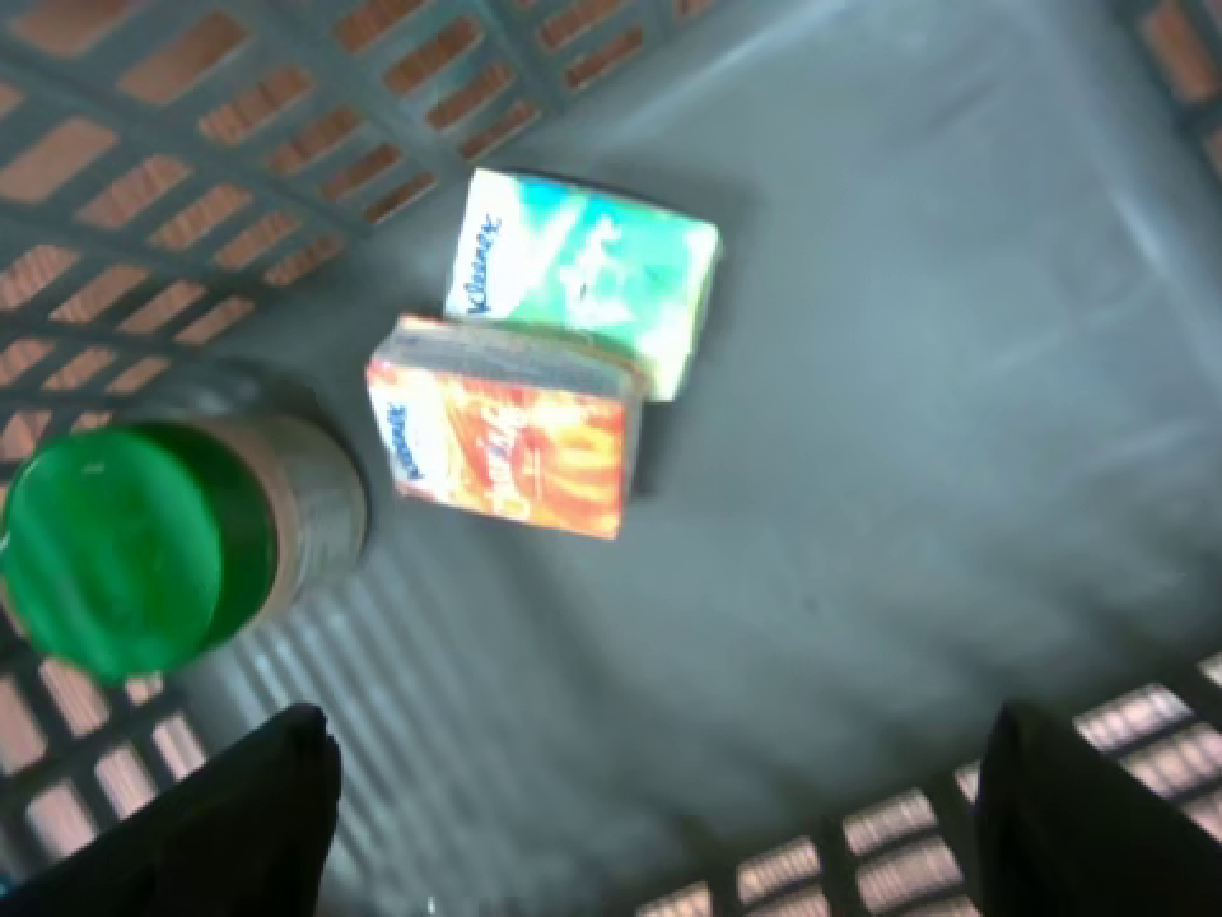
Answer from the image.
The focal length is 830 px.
(1) Suppose the picture is shown in a mirror. Does the round green lid at pixel (138, 543) then appear on the right?
Solution: Yes
(2) Sweeping the mint-green packet at pixel (581, 263) closer to the round green lid at pixel (138, 543): fingers go on which side of the mint-green packet at pixel (581, 263), right or left, in the camera view?
Solution: Right
(3) If you cropped rows off the top of the photo one at a time, which of the round green lid at pixel (138, 543) or the mint-green packet at pixel (581, 263) would disappear first?
Solution: The mint-green packet
